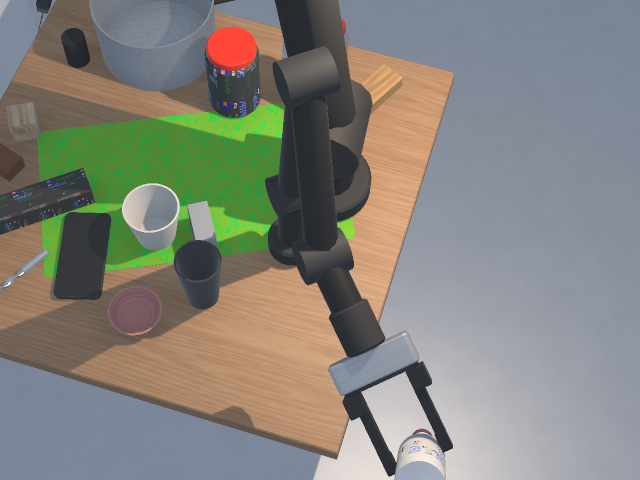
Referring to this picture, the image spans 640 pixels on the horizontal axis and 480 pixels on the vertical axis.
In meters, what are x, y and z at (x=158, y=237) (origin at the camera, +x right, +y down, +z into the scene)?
(-0.240, -0.004, 1.624)

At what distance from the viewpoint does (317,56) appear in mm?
1235

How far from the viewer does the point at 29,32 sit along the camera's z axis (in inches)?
83.21

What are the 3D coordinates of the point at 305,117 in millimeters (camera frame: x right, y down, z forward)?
(-17, -141, 1256)

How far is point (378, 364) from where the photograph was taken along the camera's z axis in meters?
1.348

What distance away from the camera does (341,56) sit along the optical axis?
1.425 metres

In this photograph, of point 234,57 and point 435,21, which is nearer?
point 234,57

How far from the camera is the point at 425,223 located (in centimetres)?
240.2

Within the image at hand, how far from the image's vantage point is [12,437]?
2145 mm

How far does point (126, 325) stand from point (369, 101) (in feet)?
1.590

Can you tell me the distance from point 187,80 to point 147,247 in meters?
0.319

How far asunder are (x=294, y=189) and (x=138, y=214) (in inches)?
12.04

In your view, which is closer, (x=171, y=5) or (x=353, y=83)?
(x=353, y=83)

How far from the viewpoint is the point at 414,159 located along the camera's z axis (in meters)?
1.766

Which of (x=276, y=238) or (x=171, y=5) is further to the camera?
(x=171, y=5)

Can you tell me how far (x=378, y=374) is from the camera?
53.09 inches

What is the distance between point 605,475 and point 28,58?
1.332 m
